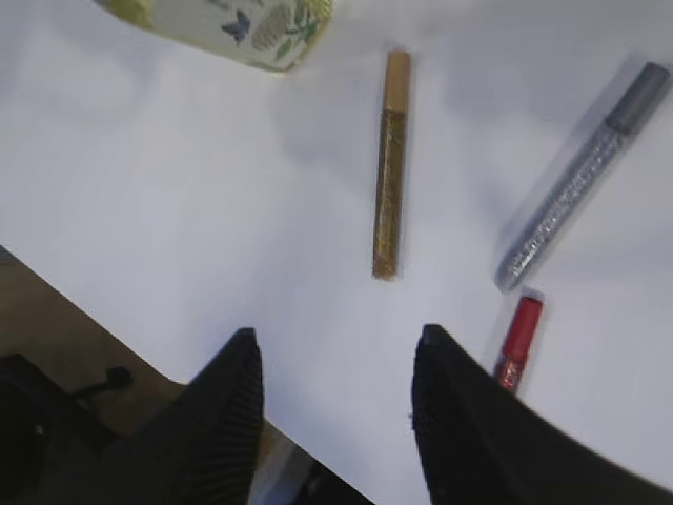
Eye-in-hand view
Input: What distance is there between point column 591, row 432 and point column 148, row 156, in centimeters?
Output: 34.5
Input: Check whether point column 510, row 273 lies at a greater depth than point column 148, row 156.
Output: No.
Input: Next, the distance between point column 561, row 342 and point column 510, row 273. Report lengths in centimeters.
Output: 4.7
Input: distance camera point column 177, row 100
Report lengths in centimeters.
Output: 37.7
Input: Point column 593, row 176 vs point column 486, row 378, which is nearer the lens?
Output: point column 486, row 378
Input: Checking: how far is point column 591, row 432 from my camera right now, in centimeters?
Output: 27.7
